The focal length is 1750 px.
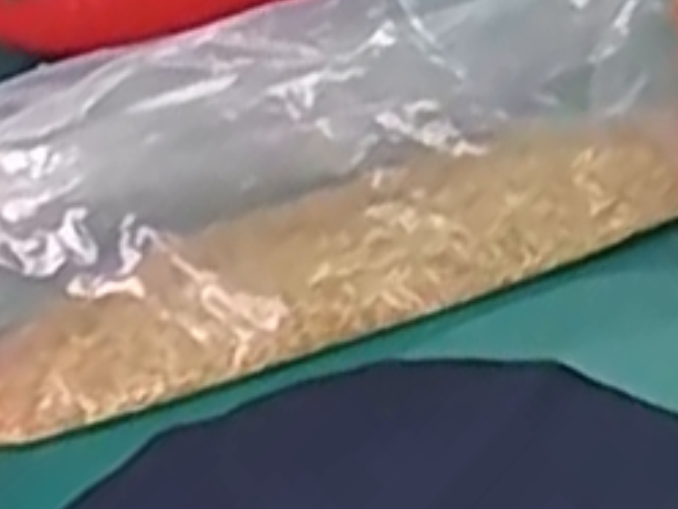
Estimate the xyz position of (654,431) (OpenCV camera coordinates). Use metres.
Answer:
(0.086, 0.048, 0.474)

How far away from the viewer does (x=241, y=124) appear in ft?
1.745

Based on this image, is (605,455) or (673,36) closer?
(605,455)

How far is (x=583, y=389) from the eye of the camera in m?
0.489

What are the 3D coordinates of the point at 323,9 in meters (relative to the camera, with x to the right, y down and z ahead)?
(-0.005, -0.076, 0.547)

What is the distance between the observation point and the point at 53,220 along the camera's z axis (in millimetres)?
520

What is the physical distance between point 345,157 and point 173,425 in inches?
3.77

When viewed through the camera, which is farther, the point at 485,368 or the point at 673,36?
the point at 673,36

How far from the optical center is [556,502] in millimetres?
450

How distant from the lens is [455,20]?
0.551 m

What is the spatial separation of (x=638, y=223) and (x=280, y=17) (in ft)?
0.422

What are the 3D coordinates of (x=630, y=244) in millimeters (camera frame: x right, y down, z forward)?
(91, -3, 545)

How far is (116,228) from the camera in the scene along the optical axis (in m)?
0.522

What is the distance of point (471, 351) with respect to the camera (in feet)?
1.671

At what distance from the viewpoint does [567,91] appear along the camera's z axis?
1.856ft

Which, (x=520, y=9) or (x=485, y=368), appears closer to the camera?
(x=485, y=368)

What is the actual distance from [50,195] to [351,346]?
0.098 m

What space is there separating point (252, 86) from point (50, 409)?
0.363 ft

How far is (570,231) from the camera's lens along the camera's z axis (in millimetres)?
544
